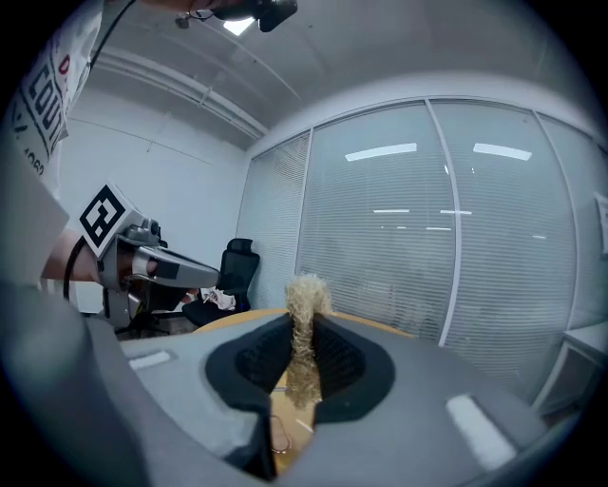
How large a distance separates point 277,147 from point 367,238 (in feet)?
5.12

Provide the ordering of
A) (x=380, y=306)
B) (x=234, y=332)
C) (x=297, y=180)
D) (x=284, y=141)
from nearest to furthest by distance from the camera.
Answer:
(x=234, y=332) → (x=380, y=306) → (x=297, y=180) → (x=284, y=141)

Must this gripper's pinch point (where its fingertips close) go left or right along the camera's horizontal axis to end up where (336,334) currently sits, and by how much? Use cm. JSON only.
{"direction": "right", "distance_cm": 2.5}

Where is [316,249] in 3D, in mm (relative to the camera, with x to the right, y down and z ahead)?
(86, 54, 1113)

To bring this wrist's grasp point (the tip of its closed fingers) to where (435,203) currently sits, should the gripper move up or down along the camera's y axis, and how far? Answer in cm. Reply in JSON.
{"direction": "up", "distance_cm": 28.8}

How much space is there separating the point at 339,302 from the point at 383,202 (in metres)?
0.74

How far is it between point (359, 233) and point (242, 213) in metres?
1.58

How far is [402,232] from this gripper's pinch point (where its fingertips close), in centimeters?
89.7

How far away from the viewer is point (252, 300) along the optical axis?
153.8cm

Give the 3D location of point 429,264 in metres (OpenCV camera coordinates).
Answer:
(0.698, 0.125, 0.658)

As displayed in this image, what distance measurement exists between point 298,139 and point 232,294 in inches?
66.44

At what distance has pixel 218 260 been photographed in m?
1.81

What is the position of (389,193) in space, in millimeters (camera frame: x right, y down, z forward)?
(545, -323, 840)

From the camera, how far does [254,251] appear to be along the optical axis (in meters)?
1.60

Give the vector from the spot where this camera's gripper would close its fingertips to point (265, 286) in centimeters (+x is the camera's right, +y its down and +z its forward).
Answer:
(-40.8, 40.1, 131.4)

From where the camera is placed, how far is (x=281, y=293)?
1.28 meters

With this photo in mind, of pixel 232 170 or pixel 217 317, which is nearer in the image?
pixel 217 317

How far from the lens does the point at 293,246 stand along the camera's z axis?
1.26 m

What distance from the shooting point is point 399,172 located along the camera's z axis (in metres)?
0.80

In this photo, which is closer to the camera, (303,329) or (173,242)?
(303,329)

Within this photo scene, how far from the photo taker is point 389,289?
30.47 inches

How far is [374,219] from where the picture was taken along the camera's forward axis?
2.892 ft

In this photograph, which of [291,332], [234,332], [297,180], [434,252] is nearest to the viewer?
[234,332]

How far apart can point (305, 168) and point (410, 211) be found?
970mm

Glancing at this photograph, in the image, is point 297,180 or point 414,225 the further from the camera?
point 297,180

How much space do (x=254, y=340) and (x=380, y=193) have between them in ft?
3.41

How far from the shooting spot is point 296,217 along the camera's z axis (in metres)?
1.28
